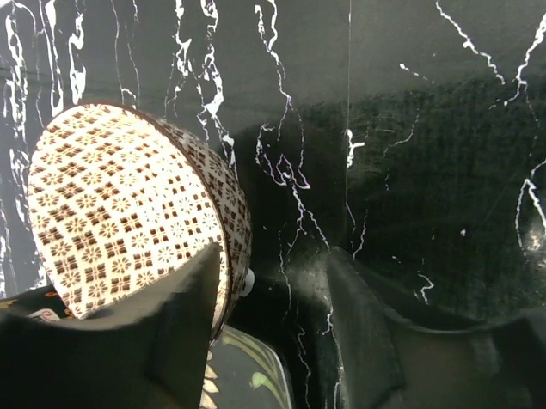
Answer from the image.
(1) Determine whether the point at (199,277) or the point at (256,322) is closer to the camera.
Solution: point at (199,277)
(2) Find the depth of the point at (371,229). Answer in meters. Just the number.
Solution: 0.144
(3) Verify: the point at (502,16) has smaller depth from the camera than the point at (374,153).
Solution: Yes.
